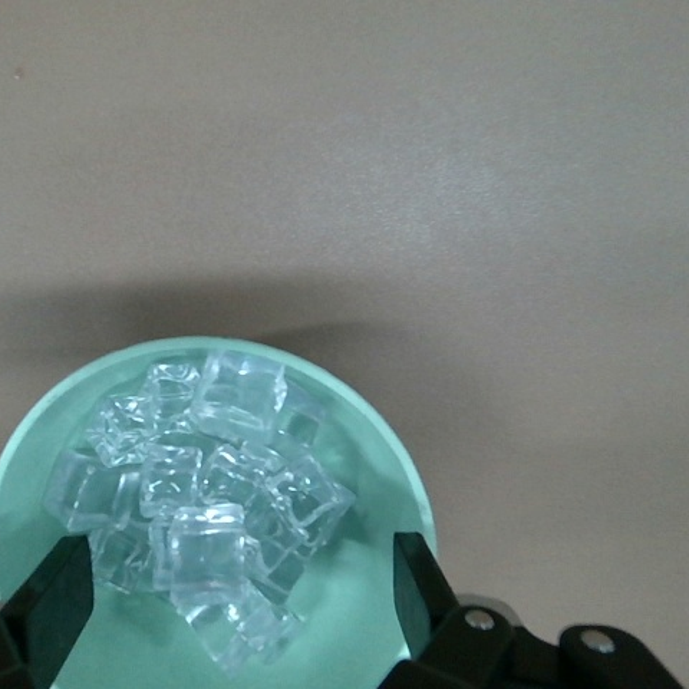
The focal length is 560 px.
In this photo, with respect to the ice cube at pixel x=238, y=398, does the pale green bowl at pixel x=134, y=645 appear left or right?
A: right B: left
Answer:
B
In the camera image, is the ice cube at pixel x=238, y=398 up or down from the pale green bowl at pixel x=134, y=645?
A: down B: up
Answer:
B
